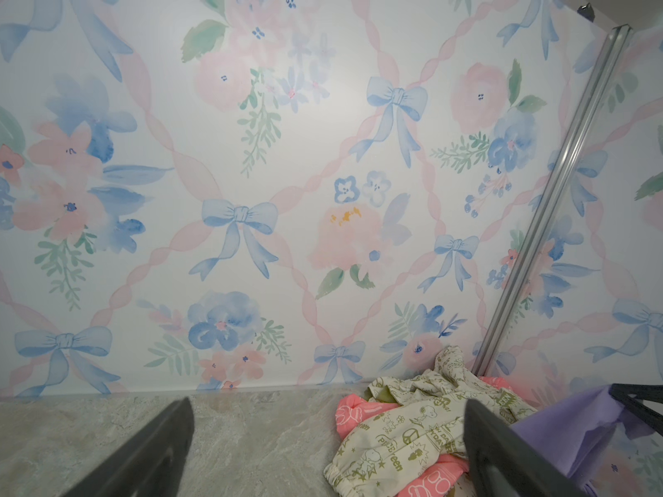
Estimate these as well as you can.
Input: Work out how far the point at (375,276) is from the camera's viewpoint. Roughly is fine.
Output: approximately 70 cm
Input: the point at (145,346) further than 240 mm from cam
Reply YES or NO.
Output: YES
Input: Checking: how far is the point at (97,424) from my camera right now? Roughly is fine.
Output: approximately 47 cm
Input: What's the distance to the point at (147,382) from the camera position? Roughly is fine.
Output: approximately 57 cm
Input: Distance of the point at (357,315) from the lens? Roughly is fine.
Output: approximately 71 cm
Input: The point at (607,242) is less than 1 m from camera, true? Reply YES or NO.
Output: YES
